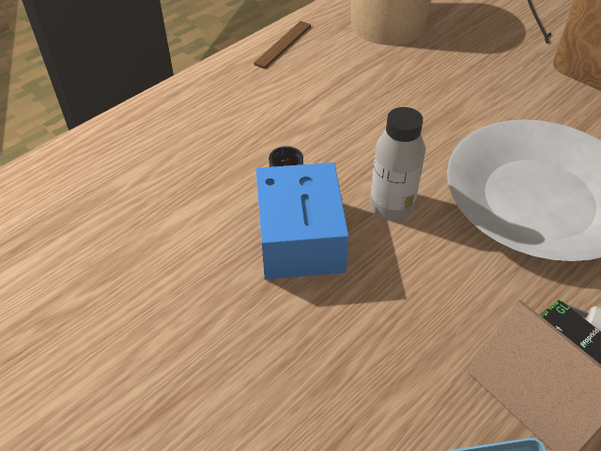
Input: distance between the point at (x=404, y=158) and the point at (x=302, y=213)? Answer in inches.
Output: 3.9 inches.
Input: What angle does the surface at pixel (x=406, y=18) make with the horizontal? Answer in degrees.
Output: 86°.
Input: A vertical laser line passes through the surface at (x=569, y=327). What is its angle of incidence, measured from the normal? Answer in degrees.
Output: 0°.
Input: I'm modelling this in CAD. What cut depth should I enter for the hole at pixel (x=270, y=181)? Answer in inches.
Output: 0.2 inches.
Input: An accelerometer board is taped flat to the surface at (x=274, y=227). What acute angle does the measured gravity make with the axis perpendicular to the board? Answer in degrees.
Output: 0°.
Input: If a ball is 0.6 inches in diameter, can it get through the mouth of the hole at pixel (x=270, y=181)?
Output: No.
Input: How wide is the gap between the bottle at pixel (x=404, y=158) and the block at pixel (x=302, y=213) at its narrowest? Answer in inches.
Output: 1.4 inches.
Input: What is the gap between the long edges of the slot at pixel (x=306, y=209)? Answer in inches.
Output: 0.3 inches.
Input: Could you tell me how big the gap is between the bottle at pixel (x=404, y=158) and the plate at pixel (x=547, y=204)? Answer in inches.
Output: 1.1 inches.
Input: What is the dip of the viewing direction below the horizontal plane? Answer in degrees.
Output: 49°.
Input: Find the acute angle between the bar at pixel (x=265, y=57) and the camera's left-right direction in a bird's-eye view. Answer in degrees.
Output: 58°.
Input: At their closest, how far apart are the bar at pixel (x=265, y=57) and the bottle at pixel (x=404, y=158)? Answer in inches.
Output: 9.1 inches.
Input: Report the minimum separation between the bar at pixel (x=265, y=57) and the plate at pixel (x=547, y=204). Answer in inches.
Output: 10.0 inches.
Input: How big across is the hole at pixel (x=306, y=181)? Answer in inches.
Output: 0.5 inches.
